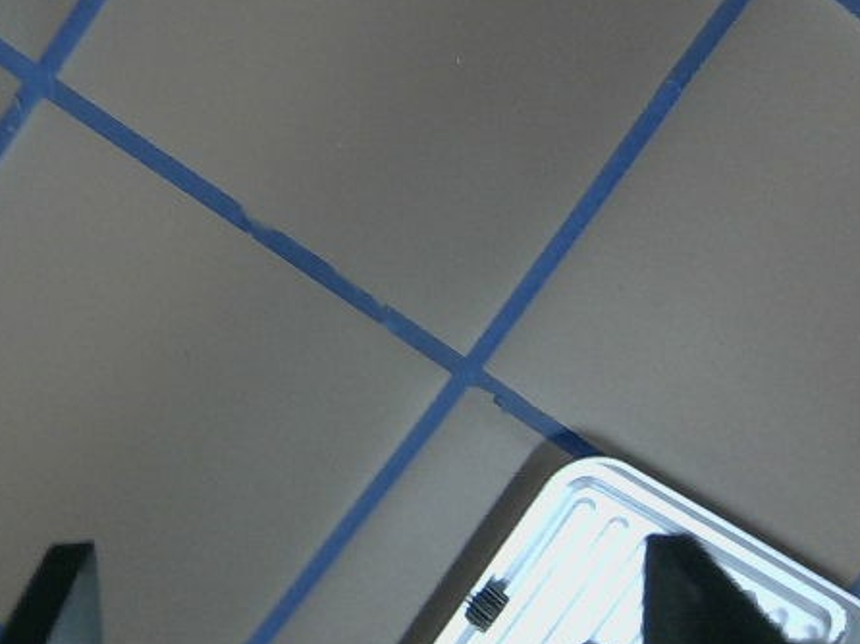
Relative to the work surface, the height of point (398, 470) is 0 centimetres.
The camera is 41 centimetres above the work surface.
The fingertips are 26 centimetres off the work surface.
